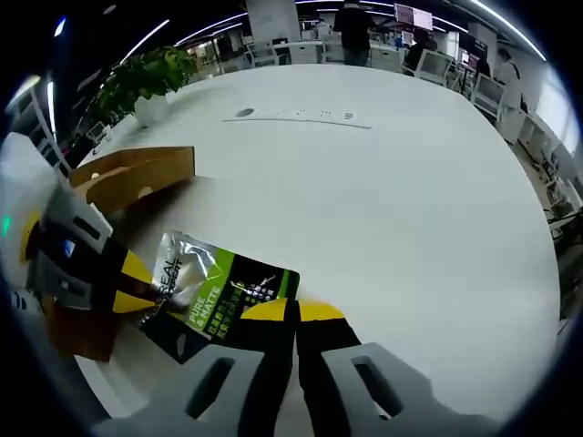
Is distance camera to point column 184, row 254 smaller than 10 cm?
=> no
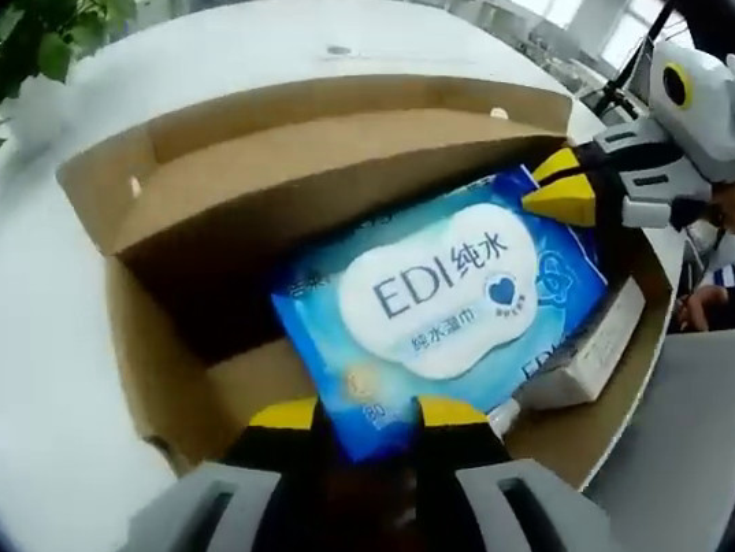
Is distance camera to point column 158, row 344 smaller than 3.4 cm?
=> no
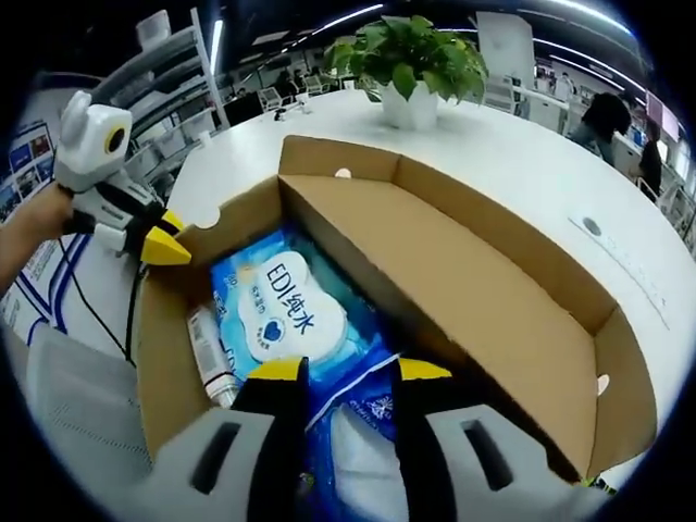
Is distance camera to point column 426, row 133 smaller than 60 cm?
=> yes
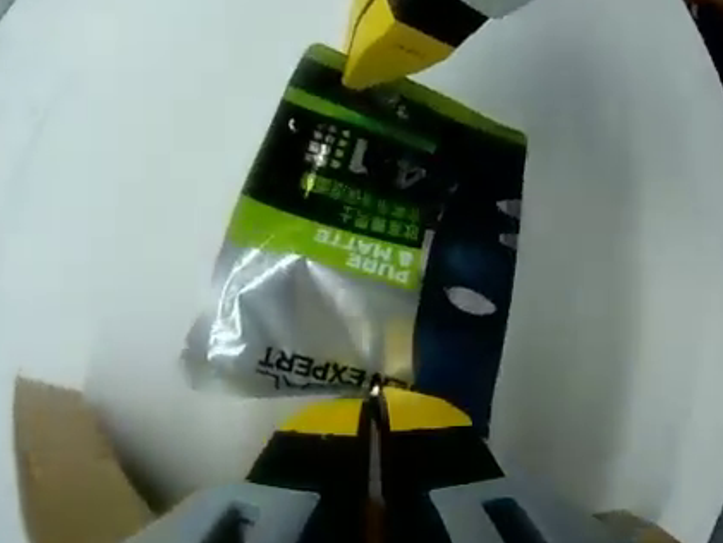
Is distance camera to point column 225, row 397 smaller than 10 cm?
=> no
